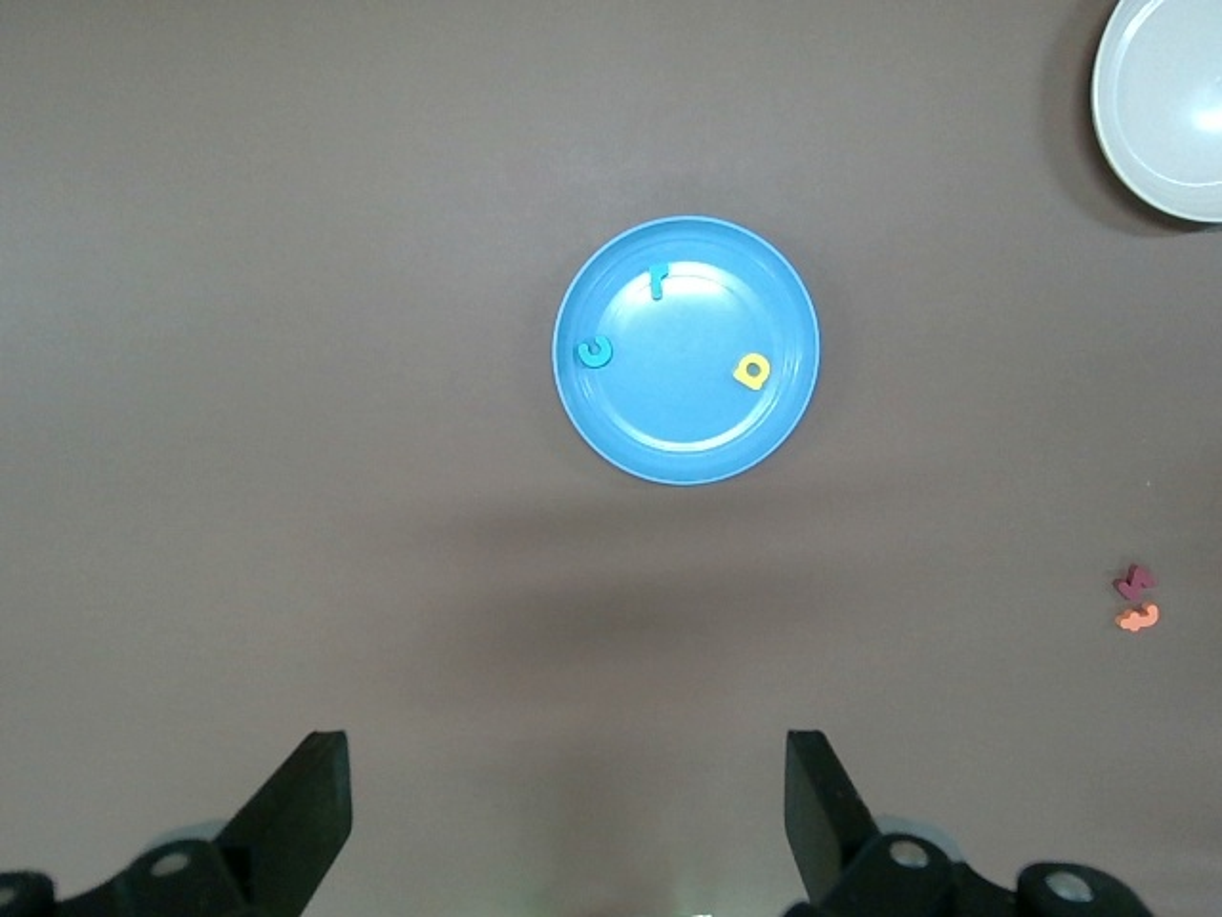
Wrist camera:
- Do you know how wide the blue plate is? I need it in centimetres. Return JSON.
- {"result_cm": 19.8}
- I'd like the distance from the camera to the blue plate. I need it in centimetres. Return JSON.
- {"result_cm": 57.5}
